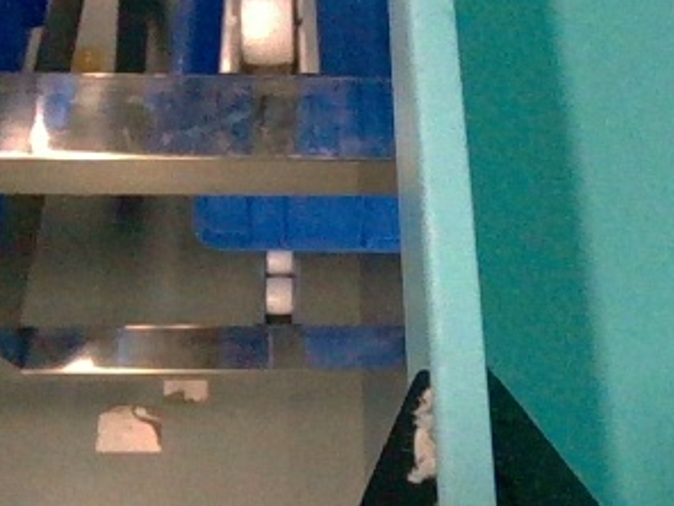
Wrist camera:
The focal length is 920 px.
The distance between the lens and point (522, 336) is 16.0 cm.
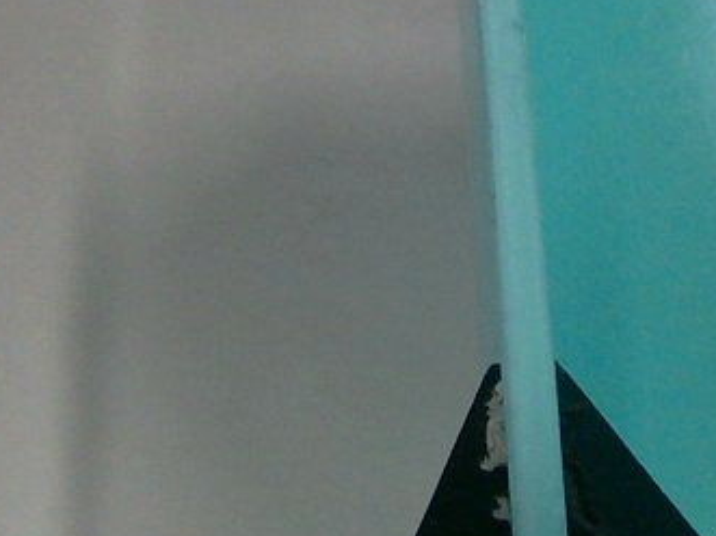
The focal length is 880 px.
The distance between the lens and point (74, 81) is 28.4 cm.
